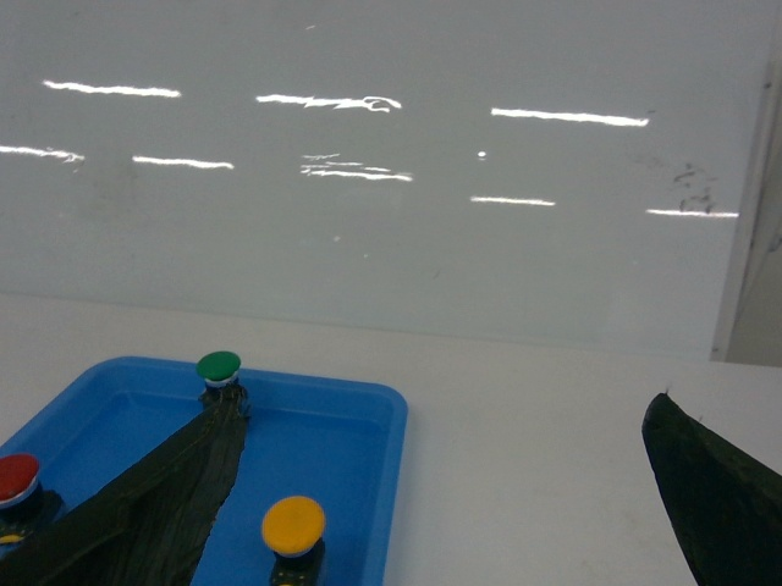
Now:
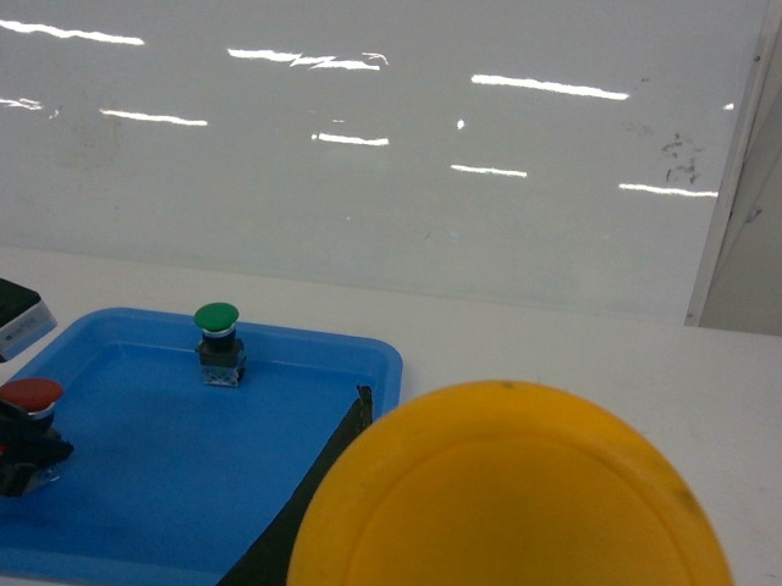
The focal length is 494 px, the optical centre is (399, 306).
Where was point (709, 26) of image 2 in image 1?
[714, 55]
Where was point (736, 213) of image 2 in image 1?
[758, 241]
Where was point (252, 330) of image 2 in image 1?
[258, 377]
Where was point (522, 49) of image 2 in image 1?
[524, 87]
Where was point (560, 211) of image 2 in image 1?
[571, 246]
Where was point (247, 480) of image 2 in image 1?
[245, 536]
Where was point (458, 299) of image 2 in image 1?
[470, 338]
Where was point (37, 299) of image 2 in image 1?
moved
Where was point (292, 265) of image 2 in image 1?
[302, 308]
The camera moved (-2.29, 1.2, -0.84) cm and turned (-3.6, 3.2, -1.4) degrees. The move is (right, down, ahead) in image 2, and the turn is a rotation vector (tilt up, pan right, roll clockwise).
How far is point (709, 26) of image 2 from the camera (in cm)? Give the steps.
Same point in image 1: (714, 55)
Lens distortion: small
Corrected for the turn = (714, 55) rotated by (3.6, -3.2, 1.4) degrees = (693, 32)
Shift in x = 693 - 709 = -16 px
Pixels from centre = 693 - 399 = 294 px
Depth = (focal length * move right - pixels from centre * move ahead) / shift = (494 * (-2.29) - 294 * (-0.84)) / (-16) = (-1131.26 - (-246.96)) / (-16) = -884.3 / (-16) = 55.3 cm
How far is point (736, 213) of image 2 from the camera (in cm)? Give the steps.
Same point in image 1: (758, 241)
Lens distortion: small
Corrected for the turn = (758, 241) rotated by (3.6, -3.2, 1.4) degrees = (722, 220)
Shift in x = 722 - 736 = -14 px
Pixels from centre = 722 - 399 = 323 px
Depth = (focal length * move right - pixels from centre * move ahead) / shift = (494 * (-2.29) - 323 * (-0.84)) / (-14) = (-1131.26 - (-271.32)) / (-14) = -859.94 / (-14) = 61.4 cm
